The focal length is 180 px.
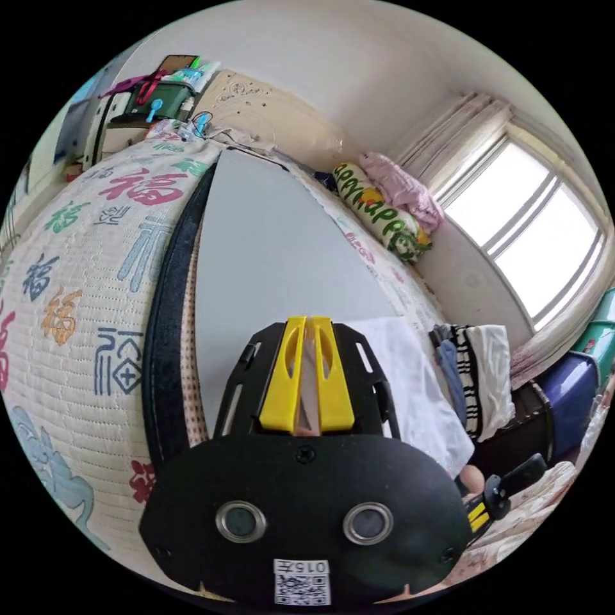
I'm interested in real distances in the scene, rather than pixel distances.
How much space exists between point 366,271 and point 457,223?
2.003 m

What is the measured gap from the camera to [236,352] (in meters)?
0.255

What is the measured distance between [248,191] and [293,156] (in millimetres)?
2126

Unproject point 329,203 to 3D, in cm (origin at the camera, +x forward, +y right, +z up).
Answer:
(142.2, 17.6, 98.2)

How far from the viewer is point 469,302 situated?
1.552 m

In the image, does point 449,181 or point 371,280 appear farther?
point 449,181

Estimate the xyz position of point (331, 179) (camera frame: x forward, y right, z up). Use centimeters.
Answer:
(199.9, 28.8, 178.4)

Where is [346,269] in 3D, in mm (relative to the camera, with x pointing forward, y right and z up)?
(642, 133, 165)

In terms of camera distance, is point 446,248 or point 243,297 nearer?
point 243,297

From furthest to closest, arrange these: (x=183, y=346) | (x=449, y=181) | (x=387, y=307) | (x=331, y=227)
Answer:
(x=449, y=181), (x=331, y=227), (x=387, y=307), (x=183, y=346)

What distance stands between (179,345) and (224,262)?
0.197 meters

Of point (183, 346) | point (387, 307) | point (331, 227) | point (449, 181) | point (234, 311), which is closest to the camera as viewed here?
point (183, 346)

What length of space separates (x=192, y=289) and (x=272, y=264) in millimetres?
204

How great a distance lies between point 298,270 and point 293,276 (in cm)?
4.0

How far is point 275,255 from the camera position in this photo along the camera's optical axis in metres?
0.453

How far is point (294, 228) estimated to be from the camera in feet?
2.023

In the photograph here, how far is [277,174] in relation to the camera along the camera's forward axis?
109.5 cm

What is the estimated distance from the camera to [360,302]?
0.549 m

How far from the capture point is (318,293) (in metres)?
0.457

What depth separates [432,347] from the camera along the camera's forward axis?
0.807 m

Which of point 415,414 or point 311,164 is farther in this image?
point 311,164

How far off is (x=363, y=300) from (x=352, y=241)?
0.586m

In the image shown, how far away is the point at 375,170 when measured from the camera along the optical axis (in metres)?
1.630
